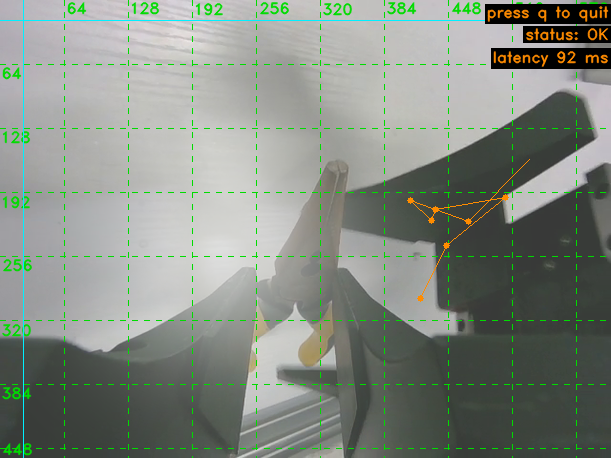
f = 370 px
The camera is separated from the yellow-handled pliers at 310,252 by 12.0 centimetres.
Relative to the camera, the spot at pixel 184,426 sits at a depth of 6.7 centimetres.
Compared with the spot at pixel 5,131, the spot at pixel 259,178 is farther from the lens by 6.5 centimetres.
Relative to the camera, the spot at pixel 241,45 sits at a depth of 16.8 centimetres.
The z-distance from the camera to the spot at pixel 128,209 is 16.9 centimetres.
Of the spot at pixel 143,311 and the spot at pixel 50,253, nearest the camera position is the spot at pixel 50,253.
